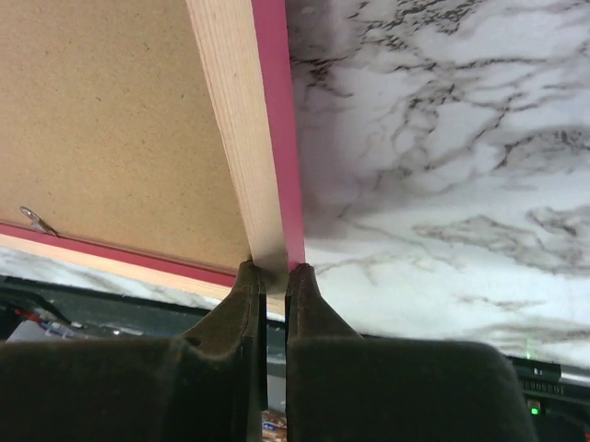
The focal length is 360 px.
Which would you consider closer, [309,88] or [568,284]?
[309,88]

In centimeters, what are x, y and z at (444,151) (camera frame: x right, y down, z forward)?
(4.8, -2.3, 11.8)

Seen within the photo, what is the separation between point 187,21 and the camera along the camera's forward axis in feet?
0.313

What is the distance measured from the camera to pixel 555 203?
12.1cm

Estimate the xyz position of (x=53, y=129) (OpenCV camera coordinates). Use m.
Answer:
(-0.098, -0.038, 0.144)

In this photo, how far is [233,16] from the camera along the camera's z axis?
77mm

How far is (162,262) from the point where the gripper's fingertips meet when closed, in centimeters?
6.5

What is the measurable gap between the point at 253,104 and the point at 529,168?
89 mm

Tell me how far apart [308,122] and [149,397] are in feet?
0.351

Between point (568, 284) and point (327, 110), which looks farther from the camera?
point (568, 284)

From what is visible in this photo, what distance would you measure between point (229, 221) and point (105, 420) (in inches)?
4.58

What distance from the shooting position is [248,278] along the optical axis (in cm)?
12.0

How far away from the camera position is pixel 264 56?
8.3 centimetres

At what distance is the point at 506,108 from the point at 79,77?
13.5 cm

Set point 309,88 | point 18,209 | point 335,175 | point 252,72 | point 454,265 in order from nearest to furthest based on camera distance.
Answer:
point 252,72, point 309,88, point 335,175, point 454,265, point 18,209

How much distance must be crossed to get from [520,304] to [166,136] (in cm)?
17.4

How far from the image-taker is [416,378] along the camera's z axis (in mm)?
31

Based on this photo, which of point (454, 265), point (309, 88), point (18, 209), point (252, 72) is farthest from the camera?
point (18, 209)

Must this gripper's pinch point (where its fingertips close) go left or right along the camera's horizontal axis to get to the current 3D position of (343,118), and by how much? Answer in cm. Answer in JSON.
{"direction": "right", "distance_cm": 2.1}

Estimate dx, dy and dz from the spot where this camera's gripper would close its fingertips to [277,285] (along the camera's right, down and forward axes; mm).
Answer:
(0, 0, -37)

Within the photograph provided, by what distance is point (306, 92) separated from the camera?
0.115m

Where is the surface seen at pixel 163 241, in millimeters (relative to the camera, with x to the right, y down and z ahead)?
(-63, 9, 170)

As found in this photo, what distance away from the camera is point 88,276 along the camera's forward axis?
1.059 feet

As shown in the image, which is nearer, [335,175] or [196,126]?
[196,126]

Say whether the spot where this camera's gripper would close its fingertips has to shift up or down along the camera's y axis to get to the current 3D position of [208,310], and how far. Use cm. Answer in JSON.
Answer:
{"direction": "down", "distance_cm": 5.5}

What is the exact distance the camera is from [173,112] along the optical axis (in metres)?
0.117
